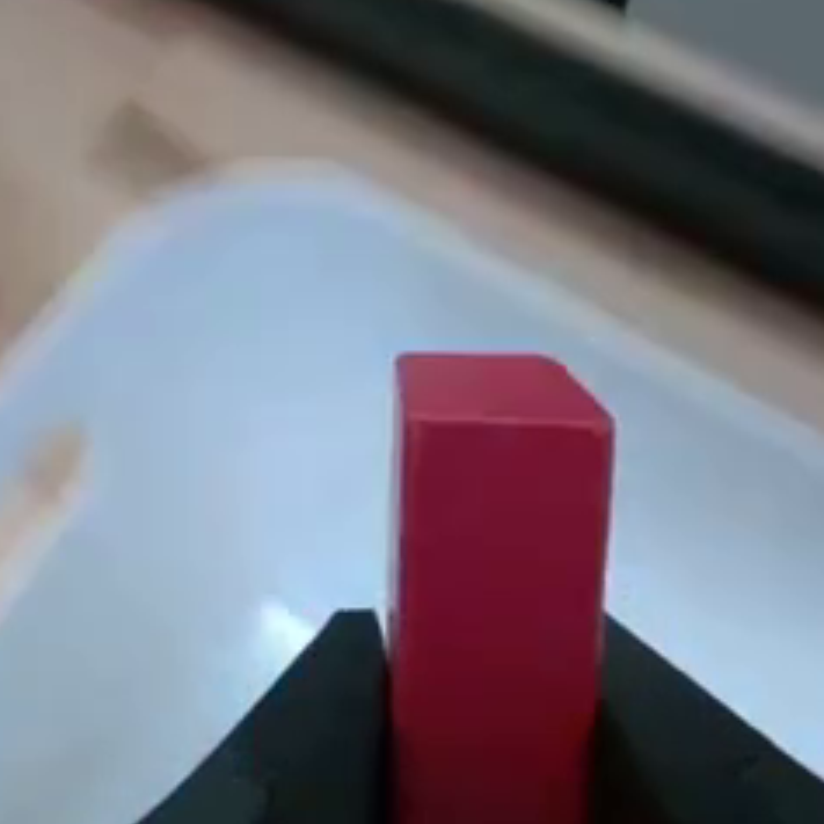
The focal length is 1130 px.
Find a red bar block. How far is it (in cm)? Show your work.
Location: (498, 711)
Edges: (390, 717), (595, 726)
Apparent span = √((595 - 390)² + (726 - 717)²) = 205 px
Physical span ≈ 1.5 cm
Depth = focal length · physical span / apparent span = 1130 · 1.5 / 205 = 8.3 cm
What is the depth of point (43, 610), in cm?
16.3
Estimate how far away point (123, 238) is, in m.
0.24
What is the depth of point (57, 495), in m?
0.21
